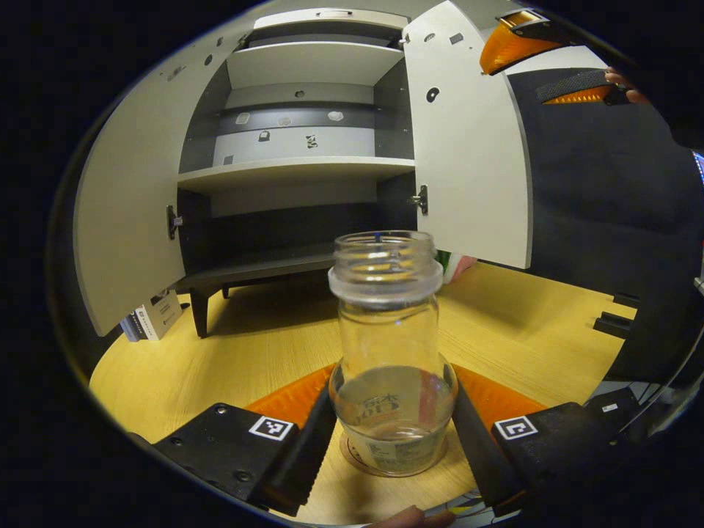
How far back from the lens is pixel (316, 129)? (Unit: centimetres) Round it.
58 cm
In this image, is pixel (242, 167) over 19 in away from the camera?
no
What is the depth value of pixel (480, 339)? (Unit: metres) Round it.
0.29 m
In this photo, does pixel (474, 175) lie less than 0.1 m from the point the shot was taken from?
no
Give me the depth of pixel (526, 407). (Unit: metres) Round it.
0.07 m
